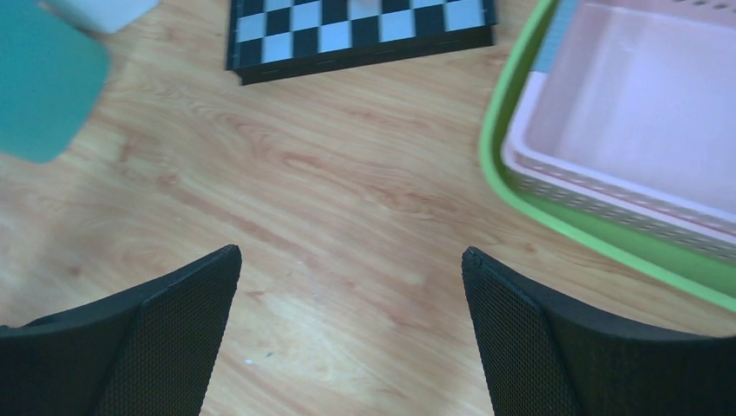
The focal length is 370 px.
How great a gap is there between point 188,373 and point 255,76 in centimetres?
42.3

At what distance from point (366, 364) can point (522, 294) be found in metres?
0.31

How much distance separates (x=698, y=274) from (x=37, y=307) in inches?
29.00

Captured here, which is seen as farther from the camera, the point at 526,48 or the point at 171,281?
the point at 526,48

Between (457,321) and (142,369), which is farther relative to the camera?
(457,321)

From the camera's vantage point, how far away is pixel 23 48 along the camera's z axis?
45.3 cm

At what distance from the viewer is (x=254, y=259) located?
1.399ft

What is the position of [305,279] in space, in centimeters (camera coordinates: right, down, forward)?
(-6.4, 8.0, 40.7)

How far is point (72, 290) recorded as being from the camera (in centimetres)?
47.5

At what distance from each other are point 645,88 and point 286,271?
39.2cm

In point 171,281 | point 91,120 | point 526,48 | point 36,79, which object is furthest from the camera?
point 91,120

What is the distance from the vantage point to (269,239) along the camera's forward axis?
1.403 ft

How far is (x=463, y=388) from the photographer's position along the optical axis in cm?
34.9

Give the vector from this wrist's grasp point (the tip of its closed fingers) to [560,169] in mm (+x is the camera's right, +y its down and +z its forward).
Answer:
(144, -45, 112)

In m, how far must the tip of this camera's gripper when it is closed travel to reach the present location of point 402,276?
0.24

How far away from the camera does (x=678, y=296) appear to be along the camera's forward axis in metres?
0.33

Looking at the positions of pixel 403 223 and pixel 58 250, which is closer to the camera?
pixel 403 223

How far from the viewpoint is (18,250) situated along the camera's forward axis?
0.51 meters

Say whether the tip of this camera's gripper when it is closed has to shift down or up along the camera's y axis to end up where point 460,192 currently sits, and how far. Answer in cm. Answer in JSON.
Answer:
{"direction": "up", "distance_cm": 3.3}

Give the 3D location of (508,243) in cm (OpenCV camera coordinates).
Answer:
(14.2, 3.7, 36.8)

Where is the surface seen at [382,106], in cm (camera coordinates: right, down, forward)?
(2.0, -11.6, 43.2)

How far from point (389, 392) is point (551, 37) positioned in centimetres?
34.0

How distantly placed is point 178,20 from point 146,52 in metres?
0.07

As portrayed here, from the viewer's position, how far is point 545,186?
1.005ft

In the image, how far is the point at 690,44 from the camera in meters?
0.33

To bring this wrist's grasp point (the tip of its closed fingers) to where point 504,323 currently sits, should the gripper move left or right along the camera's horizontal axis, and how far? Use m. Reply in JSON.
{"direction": "right", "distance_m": 0.045}

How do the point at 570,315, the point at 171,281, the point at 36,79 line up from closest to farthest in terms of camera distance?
the point at 570,315 → the point at 171,281 → the point at 36,79
